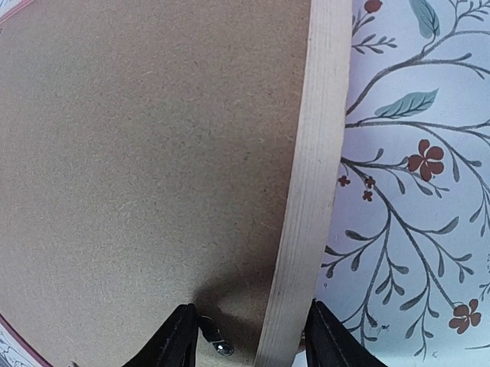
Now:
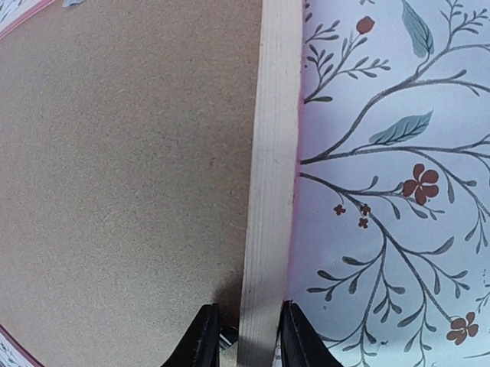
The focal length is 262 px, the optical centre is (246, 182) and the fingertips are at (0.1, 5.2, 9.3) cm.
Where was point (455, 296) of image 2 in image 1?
[458, 280]
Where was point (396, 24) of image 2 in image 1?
[404, 7]
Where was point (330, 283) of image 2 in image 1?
[332, 258]
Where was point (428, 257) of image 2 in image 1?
[432, 236]
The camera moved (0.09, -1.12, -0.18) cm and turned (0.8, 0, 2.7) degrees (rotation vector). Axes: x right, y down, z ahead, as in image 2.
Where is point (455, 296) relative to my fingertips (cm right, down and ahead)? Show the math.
Same point in image 1: (458, 280)
Lens distortion: too large to triangulate
Estimated depth ≈ 8.1 cm
Right of the camera ≈ 9.1 cm
Down from the camera ≈ 5.0 cm
Offset = (right, down, depth) − fingertips = (9.1, 5.0, 8.1) − (0.1, 5.2, 9.3) = (9.0, -0.2, -1.2) cm
Between the fingers? no
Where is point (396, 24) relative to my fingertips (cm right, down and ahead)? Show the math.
Same point in image 1: (404, 7)
Lens distortion: too large to triangulate
Estimated depth ≈ 8.3 cm
Right of the camera ≈ 6.3 cm
Down from the camera ≈ -6.6 cm
Offset = (right, down, depth) − fingertips = (6.3, -6.6, 8.3) − (0.1, 5.2, 9.3) = (6.2, -11.8, -1.0) cm
Between the fingers? no
